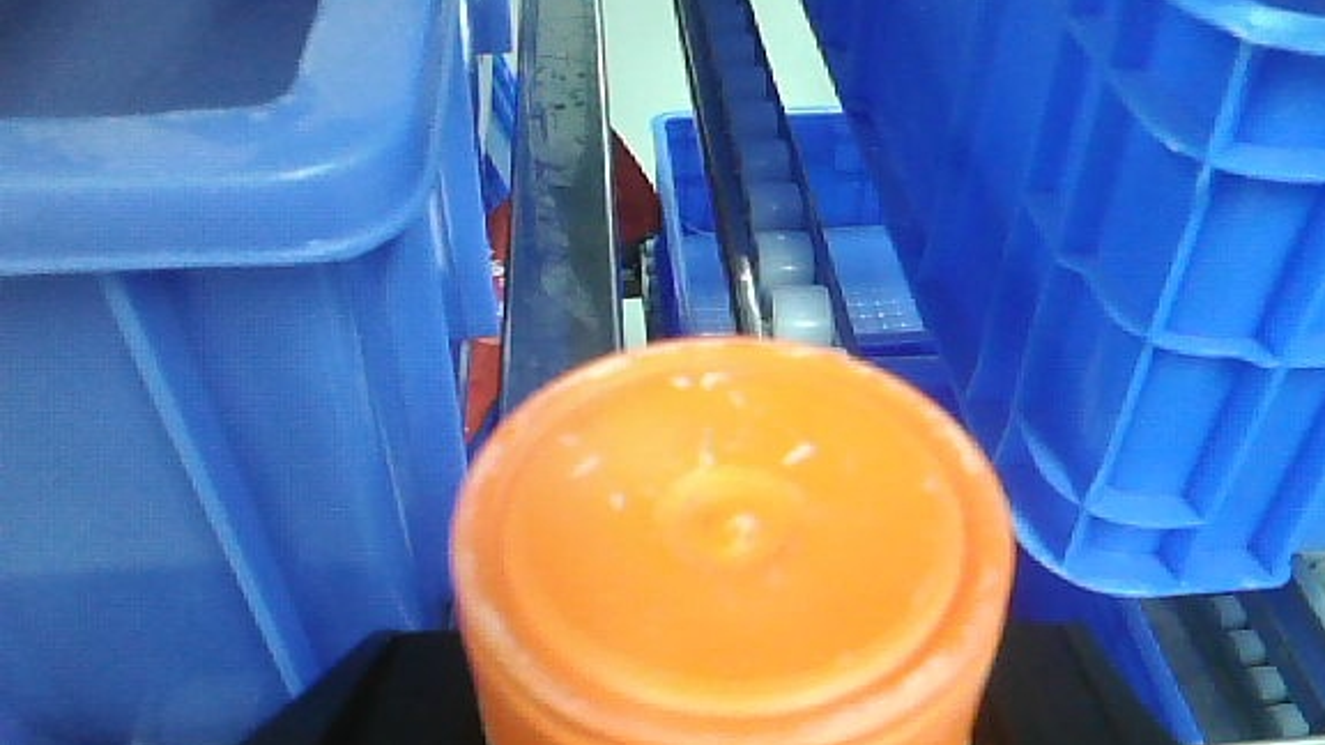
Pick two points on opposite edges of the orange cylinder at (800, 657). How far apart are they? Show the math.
Physical span ≈ 3.9 cm
Edges: (468, 657), (997, 657)
Apparent span = 997 − 468 = 529 px
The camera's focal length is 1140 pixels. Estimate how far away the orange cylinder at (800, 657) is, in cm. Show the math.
Depth = focal length × physical span ÷ apparent span = 1140 × 3.9 ÷ 529 = 8.4 cm
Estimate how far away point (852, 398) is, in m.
0.097
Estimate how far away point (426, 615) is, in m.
0.251
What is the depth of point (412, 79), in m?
0.179
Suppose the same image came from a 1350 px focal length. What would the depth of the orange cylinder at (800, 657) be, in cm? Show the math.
Depth = focal length × physical span ÷ apparent span = 1350 × 3.9 ÷ 529 = 10.0 cm
